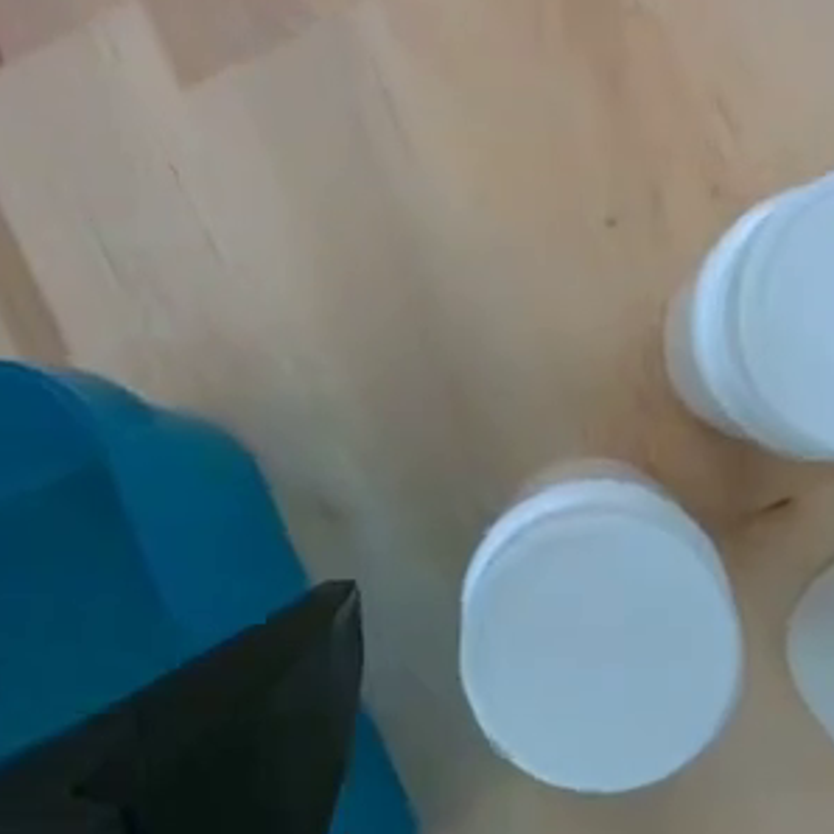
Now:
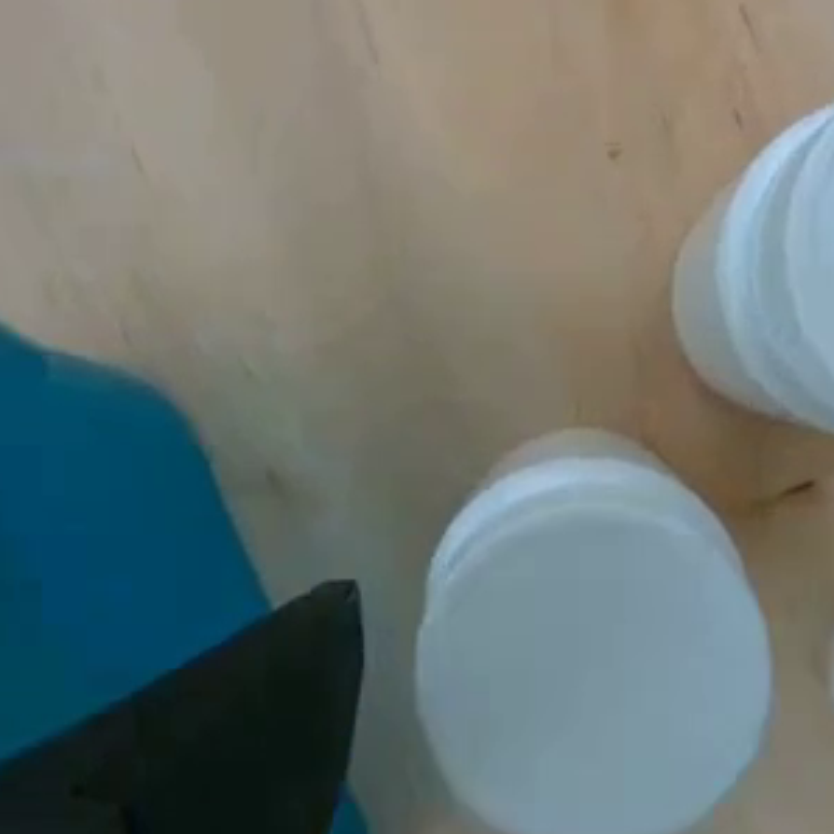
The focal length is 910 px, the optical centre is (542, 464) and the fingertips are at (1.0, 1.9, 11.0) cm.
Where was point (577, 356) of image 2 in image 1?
[583, 394]
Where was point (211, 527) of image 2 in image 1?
[275, 545]
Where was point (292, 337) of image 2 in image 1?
[339, 381]
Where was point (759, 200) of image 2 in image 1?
[723, 275]
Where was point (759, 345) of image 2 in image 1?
[728, 388]
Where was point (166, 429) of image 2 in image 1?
[237, 463]
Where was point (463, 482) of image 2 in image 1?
[491, 504]
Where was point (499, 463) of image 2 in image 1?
[521, 486]
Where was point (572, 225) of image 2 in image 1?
[577, 283]
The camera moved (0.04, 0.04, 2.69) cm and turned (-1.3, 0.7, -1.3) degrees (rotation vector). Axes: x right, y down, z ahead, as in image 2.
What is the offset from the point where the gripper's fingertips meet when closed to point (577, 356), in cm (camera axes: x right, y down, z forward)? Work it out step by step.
In image 1: (583, 394)
Lens distortion: small
With the camera's turn undone = (583, 394) rotated by (1.3, -0.7, 1.3) degrees = (574, 374)
Shift in y = 374 − 356 = 18 px
Pixels from centre = 374 − 464 = -90 px
Depth = (focal length × move down − pixels from centre × move ahead) ÷ shift = (910 × 0.04 − (-90) × 2.69) ÷ 18 = (36.4 − (-242.1)) ÷ 18 = 278.5 ÷ 18 = 15.5 cm
Right of the camera = (x − centre x) × depth ÷ focal length = (577 − 542) × 15.5 ÷ 910 = 0.6 cm
Down from the camera = (y − centre y) × depth ÷ focal length = (356 − 464) × 15.5 ÷ 910 = -1.8 cm
Offset = (right, down, depth) − fingertips = (0.6, -1.8, 15.5) − (1.0, 1.9, 11.0) = (-0.4, -3.7, 4.5) cm
Would closing now pinch that exact spot? no
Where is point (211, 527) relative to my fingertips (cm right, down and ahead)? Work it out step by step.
In image 1: (275, 545)
Lens distortion: small
With the camera's turn undone = (275, 545) rotated by (1.3, -0.7, 1.3) degrees = (262, 518)
Shift in x = 262 − 211 = 51 px
Pixels from centre = 262 − 542 = -280 px
Depth = (focal length × move right − pixels from centre × move ahead) ÷ shift = (910 × 0.04 − (-280) × 2.69) ÷ 51 = (36.4 − (-753.2)) ÷ 51 = 789.6 ÷ 51 = 15.5 cm
Right of the camera = (x − centre x) × depth ÷ focal length = (211 − 542) × 15.5 ÷ 910 = -5.6 cm
Down from the camera = (y − centre y) × depth ÷ focal length = (527 − 464) × 15.5 ÷ 910 = 1.1 cm
Offset = (right, down, depth) − fingertips = (-5.6, 1.1, 15.5) − (1.0, 1.9, 11.0) = (-6.6, -0.8, 4.5) cm
Would closing now pinch that exact spot? no
